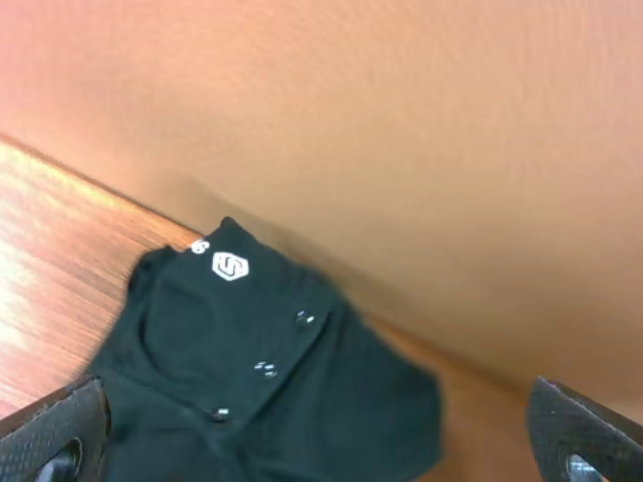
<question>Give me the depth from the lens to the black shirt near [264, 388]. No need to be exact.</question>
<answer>28 cm</answer>
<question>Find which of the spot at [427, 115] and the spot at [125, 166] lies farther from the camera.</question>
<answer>The spot at [125, 166]</answer>
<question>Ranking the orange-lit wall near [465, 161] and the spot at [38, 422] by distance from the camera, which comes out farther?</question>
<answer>The orange-lit wall near [465, 161]</answer>
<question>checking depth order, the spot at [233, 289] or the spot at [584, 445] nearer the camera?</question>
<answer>The spot at [584, 445]</answer>
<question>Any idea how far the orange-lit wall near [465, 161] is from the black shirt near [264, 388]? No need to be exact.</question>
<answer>20 cm</answer>
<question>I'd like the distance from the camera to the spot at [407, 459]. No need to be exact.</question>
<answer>29 cm</answer>
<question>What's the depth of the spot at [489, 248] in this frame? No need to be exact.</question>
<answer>36 cm</answer>
